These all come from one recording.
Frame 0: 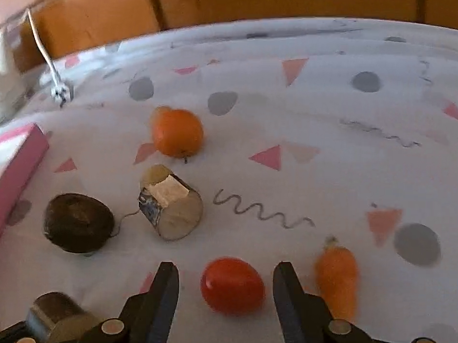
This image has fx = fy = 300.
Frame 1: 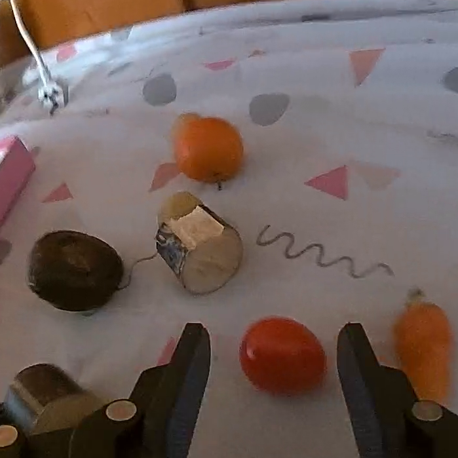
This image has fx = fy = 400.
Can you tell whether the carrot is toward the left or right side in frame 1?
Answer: right
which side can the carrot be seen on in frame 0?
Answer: right
